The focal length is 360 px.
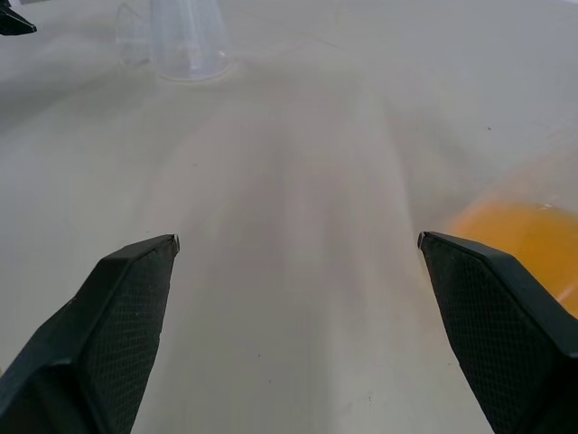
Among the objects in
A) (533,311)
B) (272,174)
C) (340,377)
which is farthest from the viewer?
(272,174)

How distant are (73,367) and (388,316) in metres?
0.14

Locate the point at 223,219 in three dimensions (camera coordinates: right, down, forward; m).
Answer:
(-0.036, 0.001, 0.210)

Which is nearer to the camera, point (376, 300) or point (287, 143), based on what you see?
point (376, 300)

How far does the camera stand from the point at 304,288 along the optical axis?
7.02 inches

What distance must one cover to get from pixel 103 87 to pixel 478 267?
1.107 feet

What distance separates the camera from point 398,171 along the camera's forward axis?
0.23 m

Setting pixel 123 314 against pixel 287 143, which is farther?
pixel 287 143

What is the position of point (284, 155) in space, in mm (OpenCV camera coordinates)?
(0, -42, 245)

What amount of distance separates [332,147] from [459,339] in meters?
0.19

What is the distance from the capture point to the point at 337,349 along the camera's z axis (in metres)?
0.16

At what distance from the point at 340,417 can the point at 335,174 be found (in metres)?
0.14

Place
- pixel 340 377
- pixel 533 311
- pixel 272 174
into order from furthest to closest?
1. pixel 272 174
2. pixel 340 377
3. pixel 533 311

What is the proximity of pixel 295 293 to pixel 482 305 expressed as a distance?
0.11 meters

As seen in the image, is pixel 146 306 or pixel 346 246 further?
pixel 346 246

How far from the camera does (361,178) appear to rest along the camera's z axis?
23.1 centimetres

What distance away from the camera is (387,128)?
266mm

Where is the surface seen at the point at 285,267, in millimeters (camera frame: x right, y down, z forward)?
(1, 26, 187)

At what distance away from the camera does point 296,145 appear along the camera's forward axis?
0.25m

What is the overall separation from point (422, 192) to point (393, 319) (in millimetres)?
92

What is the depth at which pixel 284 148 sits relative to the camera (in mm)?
250

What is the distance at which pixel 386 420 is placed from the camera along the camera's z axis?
13.7 centimetres

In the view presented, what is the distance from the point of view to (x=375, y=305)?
17.1cm
